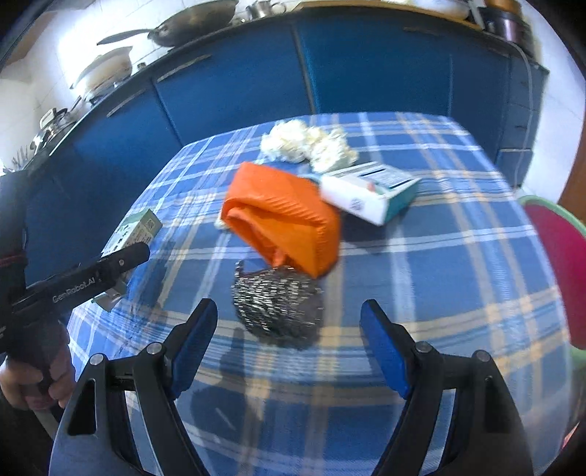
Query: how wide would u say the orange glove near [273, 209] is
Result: Approximately 0.079m.
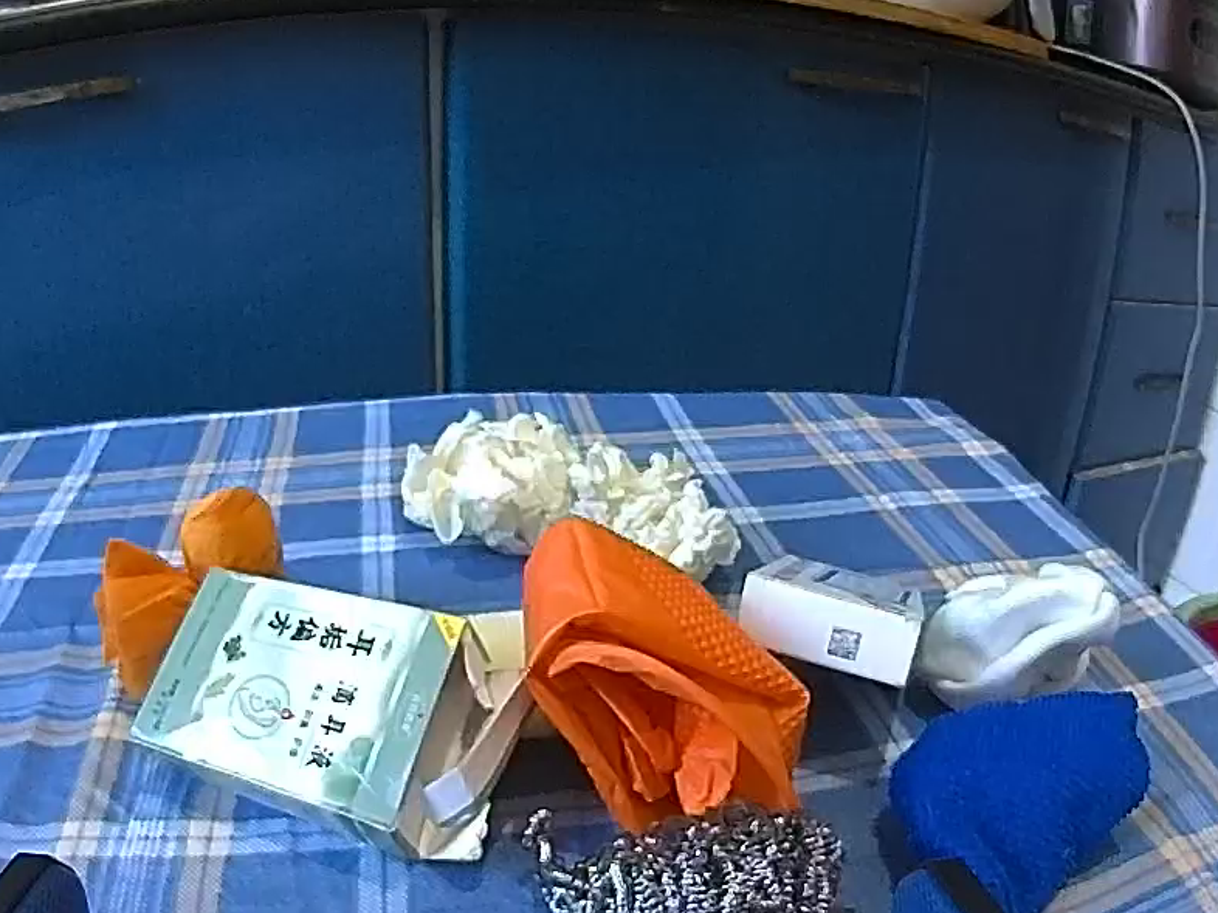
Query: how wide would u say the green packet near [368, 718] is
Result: Approximately 0.059m.
